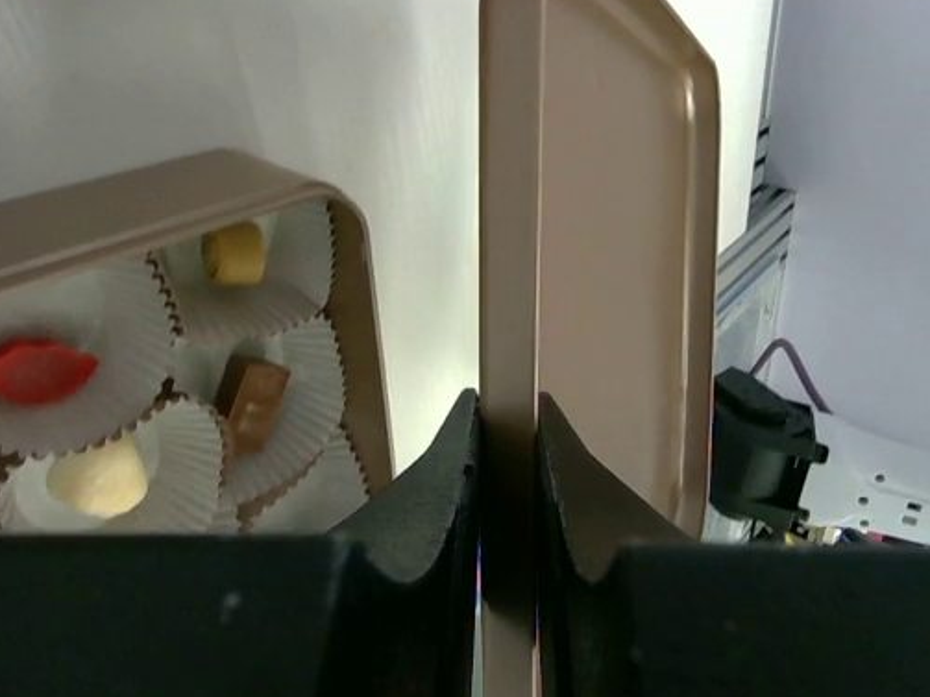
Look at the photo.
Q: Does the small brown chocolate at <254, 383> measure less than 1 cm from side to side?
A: nope
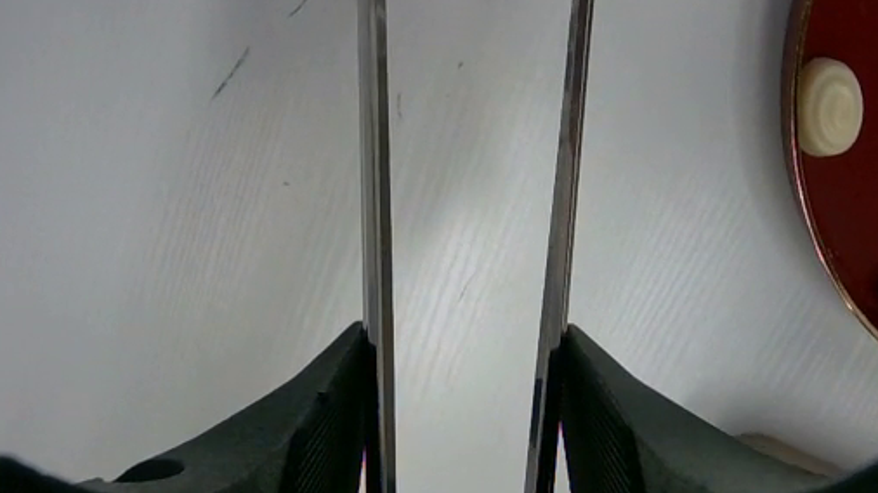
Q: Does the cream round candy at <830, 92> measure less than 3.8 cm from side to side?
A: yep
